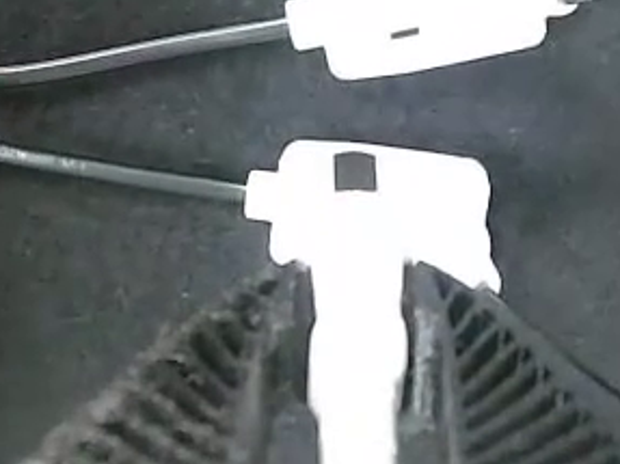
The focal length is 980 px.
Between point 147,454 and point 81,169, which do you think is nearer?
point 147,454

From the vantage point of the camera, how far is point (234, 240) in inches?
9.75

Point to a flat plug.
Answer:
(372, 206)

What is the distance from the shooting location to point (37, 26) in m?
0.24

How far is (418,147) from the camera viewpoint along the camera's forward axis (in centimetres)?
23.5

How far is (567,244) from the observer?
0.24 meters

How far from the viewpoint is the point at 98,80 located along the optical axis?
0.24m

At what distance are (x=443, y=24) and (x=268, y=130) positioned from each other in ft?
0.18

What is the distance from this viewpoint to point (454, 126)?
23.2cm

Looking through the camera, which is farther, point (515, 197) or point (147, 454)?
point (515, 197)

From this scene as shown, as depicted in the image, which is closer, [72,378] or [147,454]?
[147,454]

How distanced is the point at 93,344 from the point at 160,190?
0.149ft

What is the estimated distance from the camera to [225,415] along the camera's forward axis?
0.335 feet

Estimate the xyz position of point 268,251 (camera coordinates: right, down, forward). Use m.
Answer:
(-0.010, 0.005, 0.248)

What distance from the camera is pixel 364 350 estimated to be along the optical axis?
12.6cm

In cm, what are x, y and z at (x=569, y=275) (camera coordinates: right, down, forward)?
(6.5, 1.1, 24.2)

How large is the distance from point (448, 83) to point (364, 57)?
28mm

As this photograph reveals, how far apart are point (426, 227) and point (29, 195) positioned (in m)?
0.10
